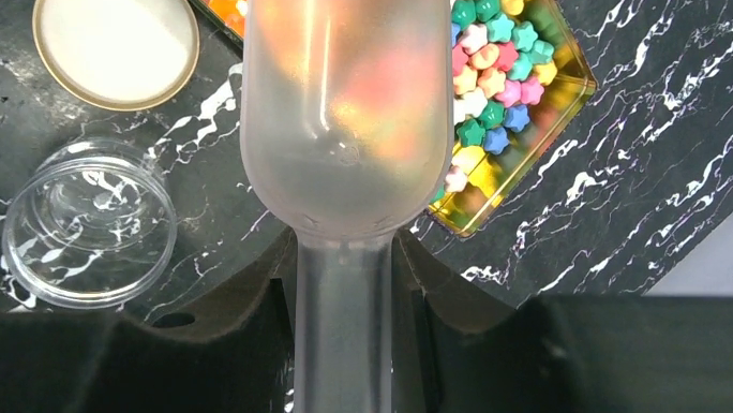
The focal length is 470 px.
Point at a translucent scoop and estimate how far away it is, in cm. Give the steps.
Location: (346, 99)
Opposite edges: (244, 164), (447, 164)
Apparent size = 447 - 244 = 203 px
Real size ≈ 5.1 cm
Depth = focal length × real size / apparent size = 470 × 5.1 / 203 = 11.8 cm
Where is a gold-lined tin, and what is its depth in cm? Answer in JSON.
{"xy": [135, 105], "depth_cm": 28.3}
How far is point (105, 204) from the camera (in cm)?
30.0
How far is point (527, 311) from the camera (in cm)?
3.6
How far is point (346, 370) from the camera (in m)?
0.117
